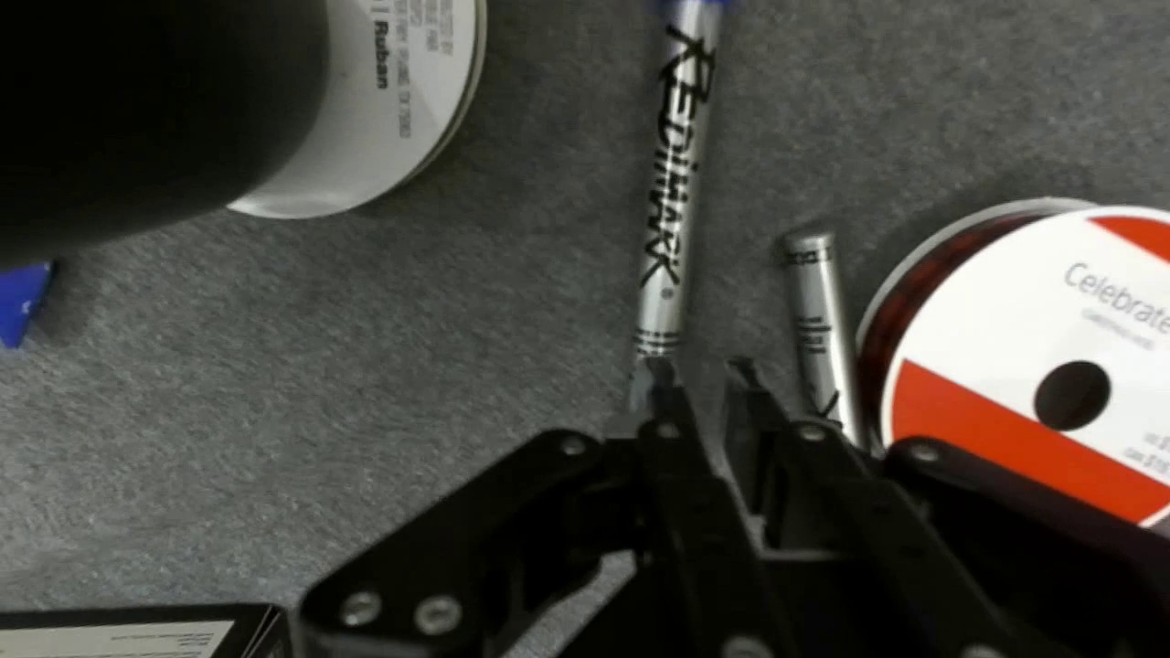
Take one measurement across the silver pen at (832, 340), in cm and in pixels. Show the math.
Real span ≈ 1.5 cm
Endpoints: (798, 346), (852, 337)
Span in the image = √((852 − 798)² + (346 − 337)²) = 55 px
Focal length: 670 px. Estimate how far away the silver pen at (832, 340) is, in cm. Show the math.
Depth = focal length × real span / span in the image = 670 × 1.5 / 55 = 18.3 cm
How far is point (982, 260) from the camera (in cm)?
17.5
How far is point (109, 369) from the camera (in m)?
0.207
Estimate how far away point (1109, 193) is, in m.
0.196
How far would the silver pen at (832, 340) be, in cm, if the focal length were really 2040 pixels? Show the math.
Depth = focal length × real span / span in the image = 2040 × 1.5 / 55 = 55.6 cm
